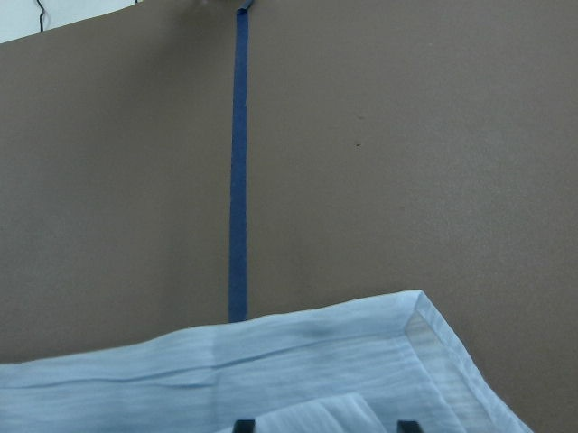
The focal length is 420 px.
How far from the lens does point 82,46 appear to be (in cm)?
37.9

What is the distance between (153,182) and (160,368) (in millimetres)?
120

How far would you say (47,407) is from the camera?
0.206m

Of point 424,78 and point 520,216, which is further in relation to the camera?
point 424,78

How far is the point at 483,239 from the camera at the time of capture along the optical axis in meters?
0.201

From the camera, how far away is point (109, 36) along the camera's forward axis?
1.234ft

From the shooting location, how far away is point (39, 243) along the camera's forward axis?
0.874 ft

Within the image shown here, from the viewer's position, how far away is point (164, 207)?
0.258 meters

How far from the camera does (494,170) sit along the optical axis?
219mm

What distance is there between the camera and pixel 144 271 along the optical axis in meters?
0.237

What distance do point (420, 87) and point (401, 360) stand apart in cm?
16.7

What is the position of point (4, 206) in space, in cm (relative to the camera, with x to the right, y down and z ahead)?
(-20.0, -0.6, 29.2)

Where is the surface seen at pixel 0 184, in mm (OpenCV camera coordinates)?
(-212, -23, 305)

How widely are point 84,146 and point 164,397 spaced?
7.79 inches

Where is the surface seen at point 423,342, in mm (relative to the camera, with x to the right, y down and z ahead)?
(57, 55, 180)

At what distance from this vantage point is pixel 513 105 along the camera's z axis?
237 millimetres

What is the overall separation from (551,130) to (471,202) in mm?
63

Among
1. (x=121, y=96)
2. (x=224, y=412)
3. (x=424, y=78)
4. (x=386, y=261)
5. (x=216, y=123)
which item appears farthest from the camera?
(x=121, y=96)

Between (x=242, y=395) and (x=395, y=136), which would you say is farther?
(x=395, y=136)

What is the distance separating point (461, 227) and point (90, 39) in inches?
14.21

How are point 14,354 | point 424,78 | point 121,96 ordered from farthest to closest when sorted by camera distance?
point 121,96 → point 424,78 → point 14,354

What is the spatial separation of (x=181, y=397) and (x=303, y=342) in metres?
0.062
